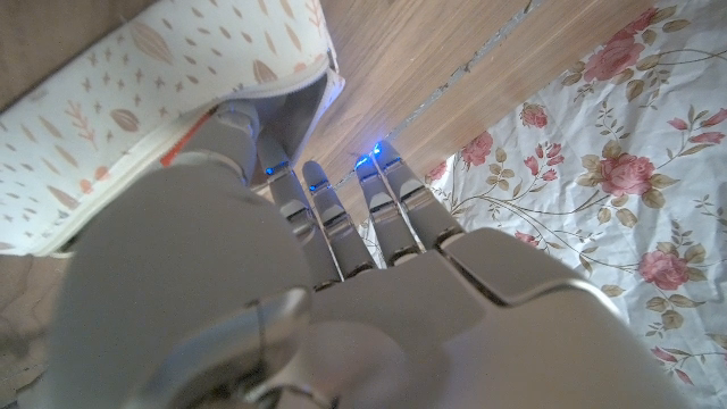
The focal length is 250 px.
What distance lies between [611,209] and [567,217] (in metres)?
0.051

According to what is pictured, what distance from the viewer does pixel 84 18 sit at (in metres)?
0.092

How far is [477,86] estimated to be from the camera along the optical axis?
30.0 centimetres

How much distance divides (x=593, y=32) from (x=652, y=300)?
343mm

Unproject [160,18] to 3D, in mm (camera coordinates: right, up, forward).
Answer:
(-73, 66, 95)

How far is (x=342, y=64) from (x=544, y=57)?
300 mm

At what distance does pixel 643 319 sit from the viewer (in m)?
0.362

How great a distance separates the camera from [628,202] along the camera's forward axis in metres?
0.357

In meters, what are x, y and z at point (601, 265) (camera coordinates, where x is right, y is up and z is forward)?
(0.369, -0.076, 0.385)

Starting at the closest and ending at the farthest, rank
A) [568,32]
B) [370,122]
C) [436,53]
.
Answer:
[436,53] < [370,122] < [568,32]

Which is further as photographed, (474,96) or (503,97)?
(503,97)

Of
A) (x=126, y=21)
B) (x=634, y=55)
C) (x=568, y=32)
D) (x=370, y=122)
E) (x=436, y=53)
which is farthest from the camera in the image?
(x=634, y=55)

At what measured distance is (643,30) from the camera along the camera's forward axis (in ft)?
1.139

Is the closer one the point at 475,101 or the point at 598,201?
the point at 475,101

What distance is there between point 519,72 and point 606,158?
18.8 cm

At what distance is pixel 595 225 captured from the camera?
38.3 centimetres

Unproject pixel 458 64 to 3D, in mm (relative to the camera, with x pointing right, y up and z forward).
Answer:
(94, 125, 237)

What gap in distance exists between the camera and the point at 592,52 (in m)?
0.381

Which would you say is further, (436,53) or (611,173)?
(611,173)

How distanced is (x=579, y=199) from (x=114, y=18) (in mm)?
528

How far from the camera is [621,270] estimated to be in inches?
14.64

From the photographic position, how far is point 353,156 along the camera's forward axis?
0.301 metres

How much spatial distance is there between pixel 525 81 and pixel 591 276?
293mm
